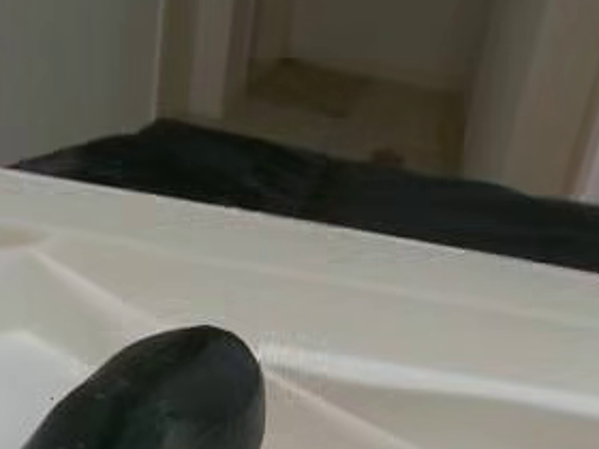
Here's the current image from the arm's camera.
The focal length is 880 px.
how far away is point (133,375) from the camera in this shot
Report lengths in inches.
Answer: 3.2 in
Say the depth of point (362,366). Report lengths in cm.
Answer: 33.1 cm
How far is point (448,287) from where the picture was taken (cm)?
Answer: 34.9 cm
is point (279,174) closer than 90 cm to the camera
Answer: yes
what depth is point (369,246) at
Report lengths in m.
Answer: 0.354 m
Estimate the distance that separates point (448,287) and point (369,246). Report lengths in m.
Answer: 0.036 m
